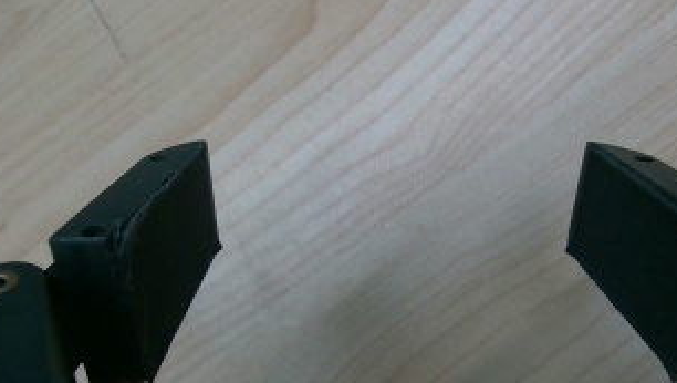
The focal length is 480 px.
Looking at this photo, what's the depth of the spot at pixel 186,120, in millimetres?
165 mm
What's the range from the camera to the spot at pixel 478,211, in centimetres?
12.6 cm
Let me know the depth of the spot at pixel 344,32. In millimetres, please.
157 mm
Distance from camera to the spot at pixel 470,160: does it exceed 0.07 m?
yes
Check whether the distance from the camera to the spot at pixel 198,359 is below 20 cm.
yes
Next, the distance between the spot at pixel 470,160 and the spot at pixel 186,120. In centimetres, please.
9.5 cm
